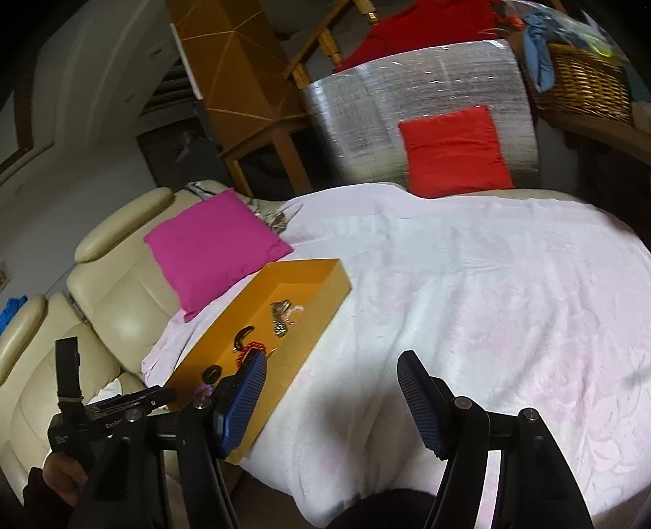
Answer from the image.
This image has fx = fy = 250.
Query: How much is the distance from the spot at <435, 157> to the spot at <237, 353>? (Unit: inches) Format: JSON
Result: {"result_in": 35.8}
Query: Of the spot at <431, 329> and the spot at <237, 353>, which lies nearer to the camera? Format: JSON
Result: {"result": "spot at <431, 329>"}
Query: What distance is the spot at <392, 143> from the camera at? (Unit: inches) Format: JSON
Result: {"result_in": 38.8}
